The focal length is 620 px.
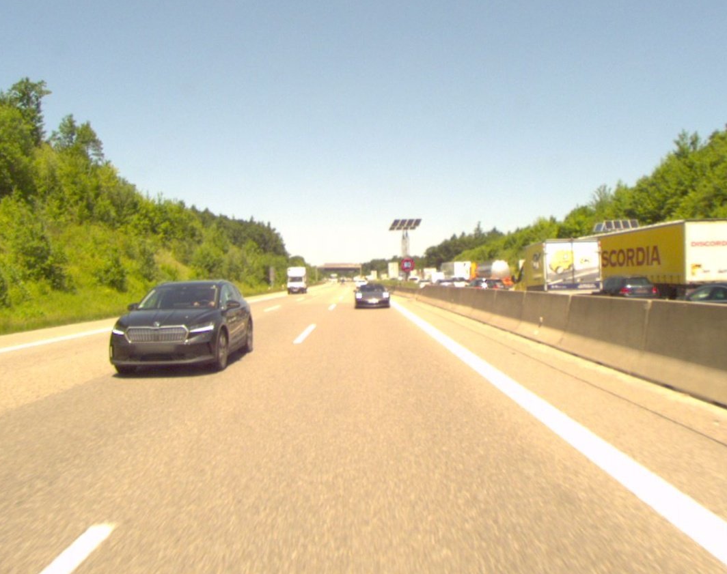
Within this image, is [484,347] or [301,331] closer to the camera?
[484,347]

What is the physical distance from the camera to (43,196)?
170ft

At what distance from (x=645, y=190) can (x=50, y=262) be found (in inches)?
2622

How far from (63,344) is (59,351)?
198cm

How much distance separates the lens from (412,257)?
57.7 m

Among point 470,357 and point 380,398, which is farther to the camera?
point 470,357

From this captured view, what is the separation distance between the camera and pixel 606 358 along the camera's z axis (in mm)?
10378

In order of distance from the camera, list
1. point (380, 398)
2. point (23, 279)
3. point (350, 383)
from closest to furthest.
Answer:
1. point (380, 398)
2. point (350, 383)
3. point (23, 279)

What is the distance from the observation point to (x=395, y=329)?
19.0m

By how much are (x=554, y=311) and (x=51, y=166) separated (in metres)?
50.3

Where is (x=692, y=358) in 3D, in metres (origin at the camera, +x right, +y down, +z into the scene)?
(4.14, 0.91, 7.89)

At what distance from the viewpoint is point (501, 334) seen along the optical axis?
17.3 meters

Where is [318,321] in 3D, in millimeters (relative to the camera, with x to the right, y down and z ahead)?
(-1789, 1344, 24005)

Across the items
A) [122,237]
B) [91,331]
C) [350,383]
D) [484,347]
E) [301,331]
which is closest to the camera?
[350,383]

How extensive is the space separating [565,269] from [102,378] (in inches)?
700

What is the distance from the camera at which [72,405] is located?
339 inches

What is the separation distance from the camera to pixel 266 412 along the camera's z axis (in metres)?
7.87

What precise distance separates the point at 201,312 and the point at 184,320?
49 cm

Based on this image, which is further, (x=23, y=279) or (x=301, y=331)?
(x=23, y=279)

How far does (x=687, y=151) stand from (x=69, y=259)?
68704 mm

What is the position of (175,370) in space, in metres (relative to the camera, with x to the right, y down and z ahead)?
(-3.10, 1.37, 10.15)

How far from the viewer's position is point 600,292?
23637 mm

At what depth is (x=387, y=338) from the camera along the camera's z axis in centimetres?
1653
